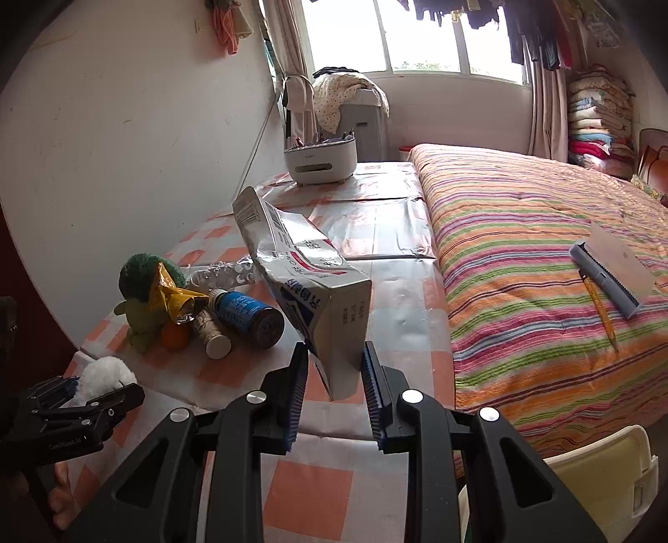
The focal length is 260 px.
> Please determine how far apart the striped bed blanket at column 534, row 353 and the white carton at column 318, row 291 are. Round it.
~23 cm
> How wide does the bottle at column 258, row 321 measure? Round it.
~4 cm
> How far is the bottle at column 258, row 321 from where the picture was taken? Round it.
~23 cm
